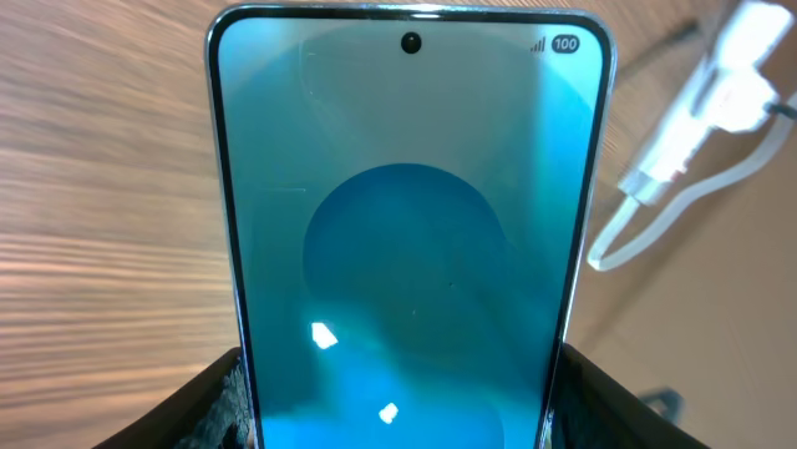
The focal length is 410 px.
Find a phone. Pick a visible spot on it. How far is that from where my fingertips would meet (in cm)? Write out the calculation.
Where the fingertips would meet: at (395, 368), depth ≈ 9.5 cm
Phone: at (407, 116), depth ≈ 7.2 cm
Ahead = object depth − fingertip depth = 7.2 − 9.5 = -2.3 cm
Right of the fingertips ≈ 0.2 cm
Down from the fingertips ≈ -5.3 cm
Total distance = √(ahead² + right² + down²) = √((-2.3)² + 0.2² + (-5.3)²) = 5.8 cm
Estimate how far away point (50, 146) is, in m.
0.155
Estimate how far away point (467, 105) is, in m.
0.072
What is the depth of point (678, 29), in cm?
33.5
